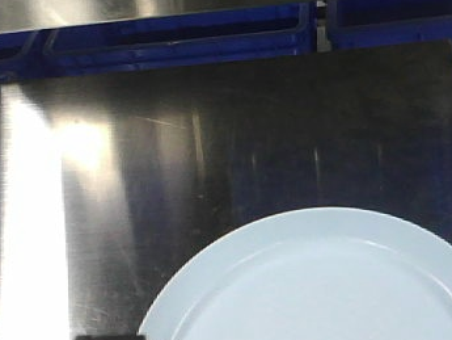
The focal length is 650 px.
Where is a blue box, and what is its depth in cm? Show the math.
Position in the image: (129, 38)
Edges: (45, 53), (315, 27)
Size in the image = sqrt((315 - 45)^2 + (53 - 27)^2) = 271 px
True size ≈ 42.3 cm
Distance = focal length * true size / size in the image = 650 * 42.3 / 271 = 101.5 cm
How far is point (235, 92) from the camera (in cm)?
49.2
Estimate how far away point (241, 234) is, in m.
0.366
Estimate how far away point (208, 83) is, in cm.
50.4
